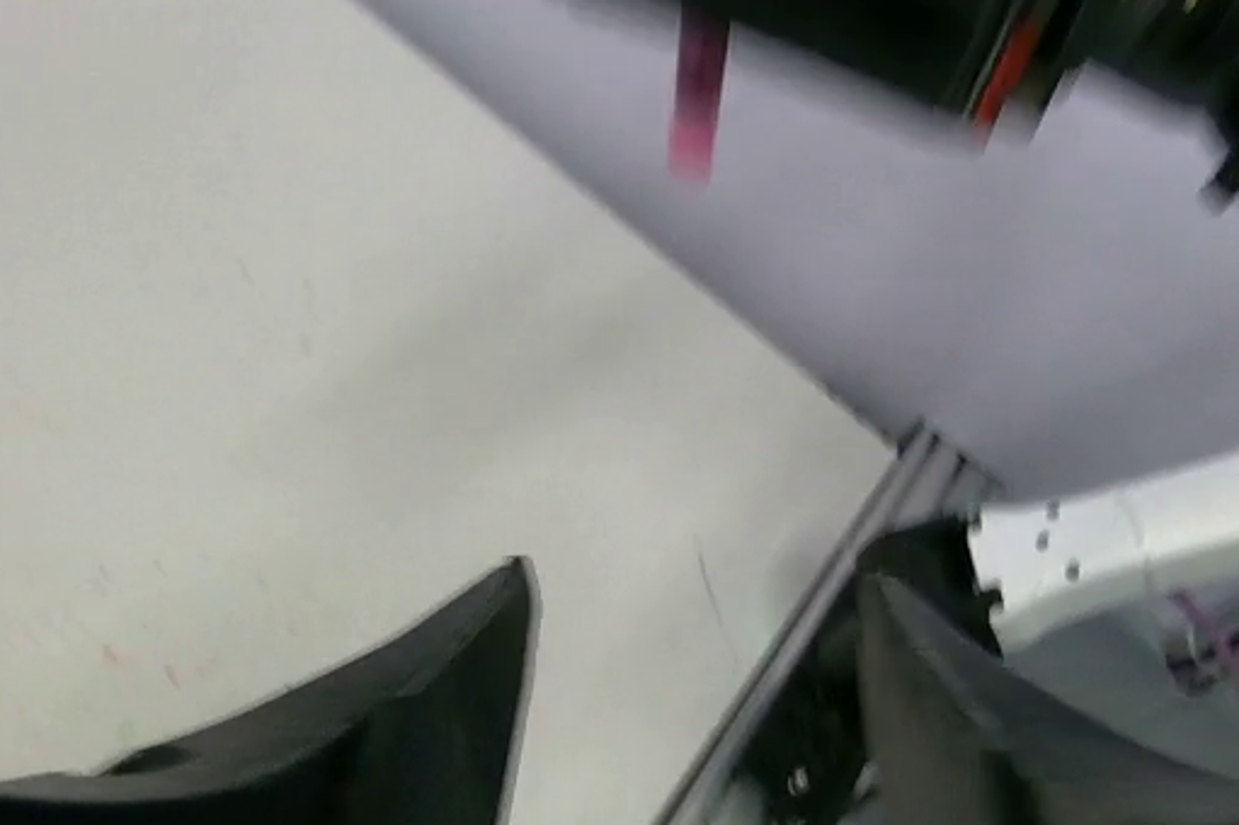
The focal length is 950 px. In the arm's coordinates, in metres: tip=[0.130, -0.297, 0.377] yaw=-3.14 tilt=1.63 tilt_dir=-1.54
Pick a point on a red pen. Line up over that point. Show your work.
Red pen: pixel (697, 95)
Where the gripper would land: below the picture
Gap right in the picture ≈ -0.020 m
Gap up in the picture ≈ 0.090 m
Picture right, in the arm's axes = (cos(yaw), sin(yaw)) = (cos(-3.14), sin(-3.14)) = (-1.000, -0.002)
Picture up, in the arm's axes = (-sin(yaw), cos(yaw)) = (0.002, -1.000)
Move = gap right * picture right + gap up * picture up = -0.020 * (-1.000, -0.002) + 0.090 * (0.002, -1.000) = (0.020, -0.090) m
Target = tip + move = (0.130, -0.297) + (0.020, -0.090) = (0.150, -0.387) m
Distance to move = sqrt(0.020^2 + (-0.090)^2) = 0.092 m
Lined up already (within 0.02 m)? 0.092 >= 0.02, so no
